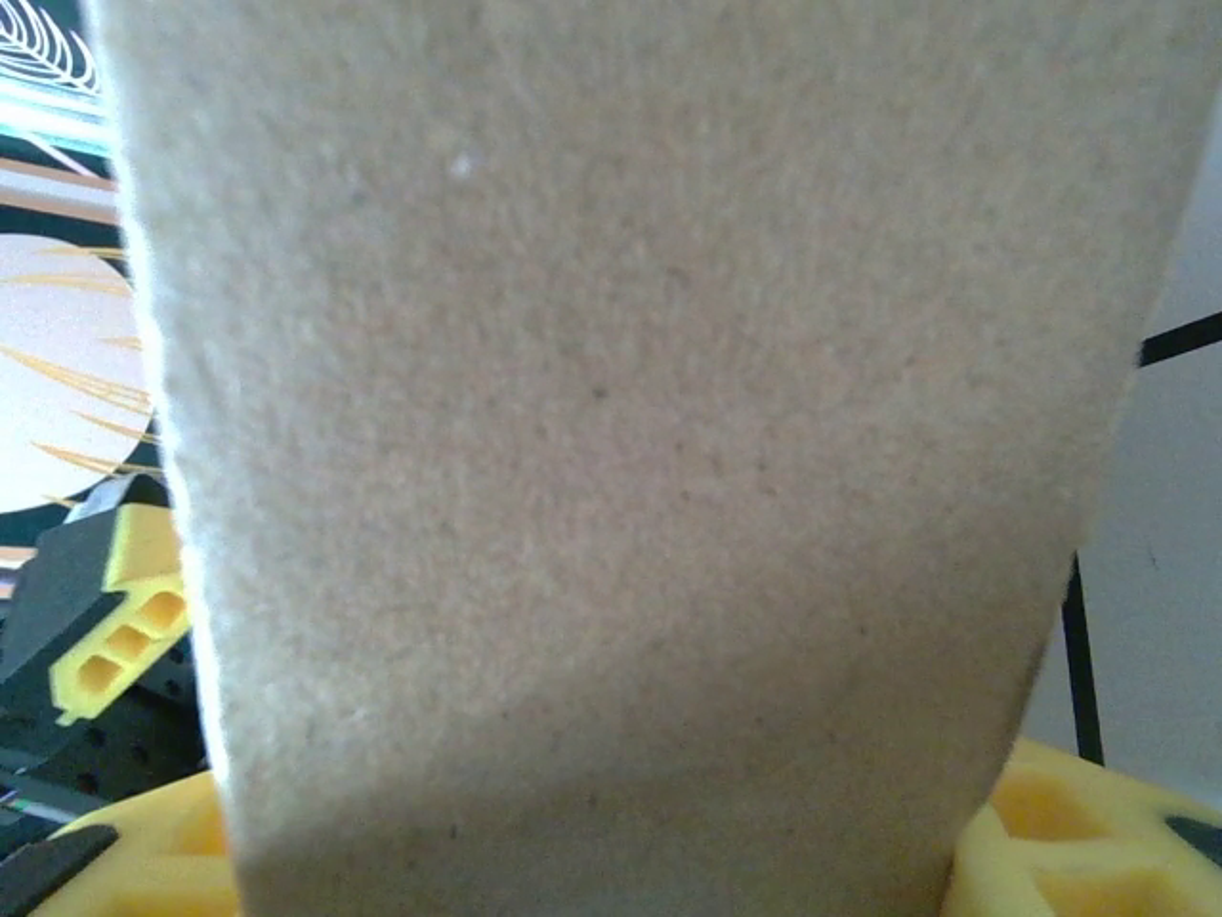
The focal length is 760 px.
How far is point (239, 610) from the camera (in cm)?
5.0
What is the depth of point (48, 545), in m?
0.218
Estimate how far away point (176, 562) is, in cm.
20.2
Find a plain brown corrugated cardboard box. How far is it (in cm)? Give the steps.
Location: (642, 367)
Endpoints: (168, 457), (1102, 457)
Apparent size = 1102 - 168 = 934 px
True size: about 6.4 cm
Distance from the camera = focal length * true size / apparent size = 760 * 6.4 / 934 = 5.2 cm
